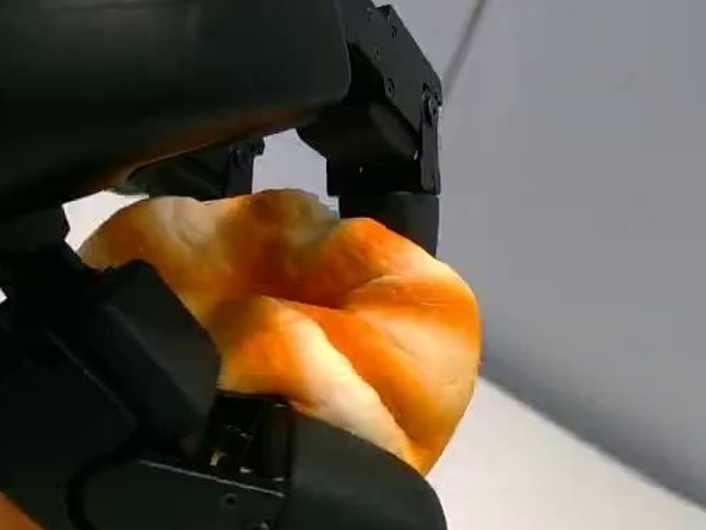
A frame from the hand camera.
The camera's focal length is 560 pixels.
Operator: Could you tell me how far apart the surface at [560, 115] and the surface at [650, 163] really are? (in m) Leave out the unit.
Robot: 0.064
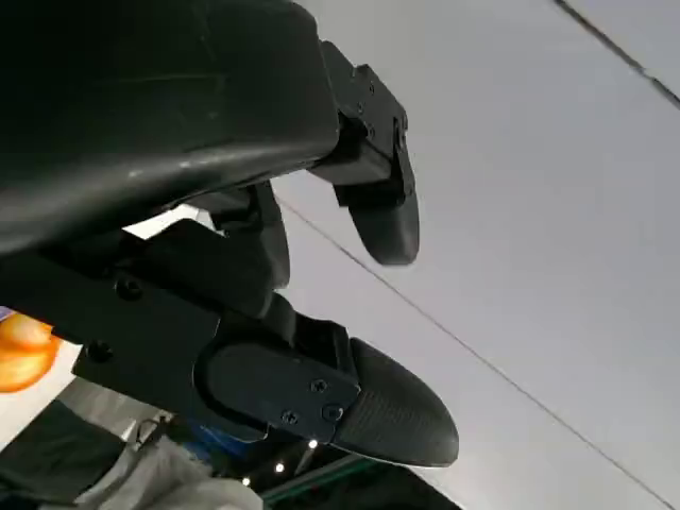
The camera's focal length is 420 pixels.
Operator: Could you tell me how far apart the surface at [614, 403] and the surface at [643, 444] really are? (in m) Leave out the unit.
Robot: 0.091
